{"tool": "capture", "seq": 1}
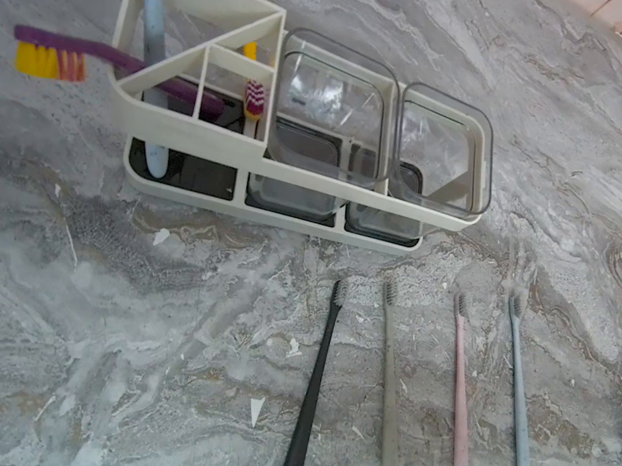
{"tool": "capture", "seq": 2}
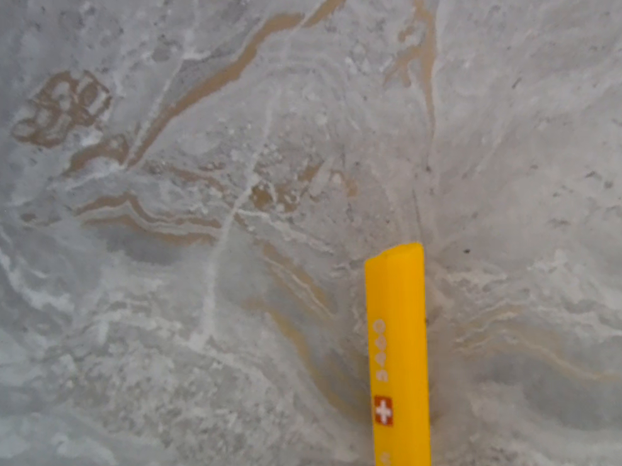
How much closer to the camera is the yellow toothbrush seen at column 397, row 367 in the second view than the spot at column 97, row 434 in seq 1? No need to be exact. 0.20 meters.
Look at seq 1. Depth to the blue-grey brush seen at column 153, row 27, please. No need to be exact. 0.24 meters.
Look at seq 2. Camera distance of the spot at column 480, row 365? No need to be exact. 0.09 meters.
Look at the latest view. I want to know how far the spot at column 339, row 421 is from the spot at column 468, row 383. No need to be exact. 0.03 meters.
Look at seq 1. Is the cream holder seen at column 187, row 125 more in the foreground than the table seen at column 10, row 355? Yes.
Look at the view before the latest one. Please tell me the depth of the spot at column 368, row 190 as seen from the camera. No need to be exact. 0.26 meters.
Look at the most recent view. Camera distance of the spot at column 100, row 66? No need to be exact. 0.12 meters.
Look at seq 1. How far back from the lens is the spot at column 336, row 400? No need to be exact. 0.33 meters.
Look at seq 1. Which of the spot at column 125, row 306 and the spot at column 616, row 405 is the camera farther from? The spot at column 616, row 405.
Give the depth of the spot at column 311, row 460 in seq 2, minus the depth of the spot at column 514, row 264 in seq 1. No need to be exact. -0.32 meters.
